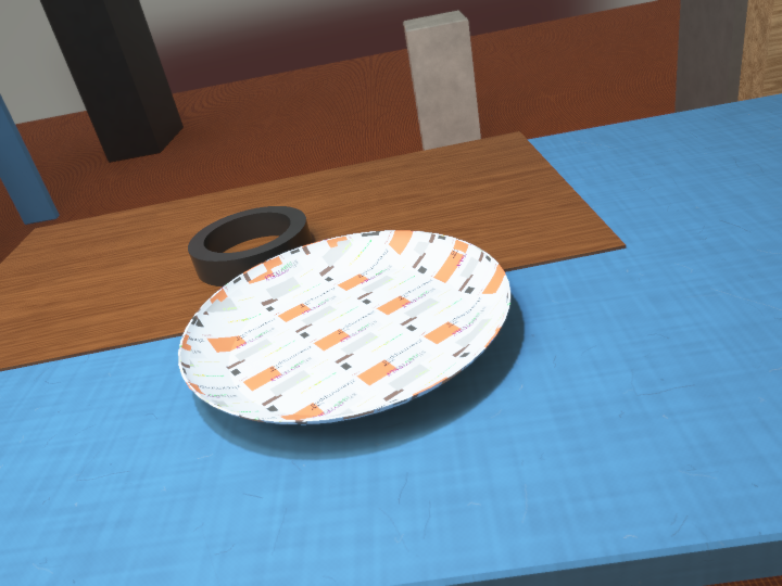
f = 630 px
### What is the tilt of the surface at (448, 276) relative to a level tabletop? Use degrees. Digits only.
29

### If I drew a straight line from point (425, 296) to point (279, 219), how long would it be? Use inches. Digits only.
7.6

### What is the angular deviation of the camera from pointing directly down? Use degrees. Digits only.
60

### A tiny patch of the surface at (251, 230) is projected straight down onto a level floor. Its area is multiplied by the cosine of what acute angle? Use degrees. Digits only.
90

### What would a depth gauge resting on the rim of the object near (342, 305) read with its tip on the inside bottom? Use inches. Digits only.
0.8

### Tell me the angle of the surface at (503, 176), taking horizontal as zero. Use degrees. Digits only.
0

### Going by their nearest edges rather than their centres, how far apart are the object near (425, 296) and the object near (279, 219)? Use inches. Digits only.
0.5

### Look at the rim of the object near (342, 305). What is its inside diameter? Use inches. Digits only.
8.3

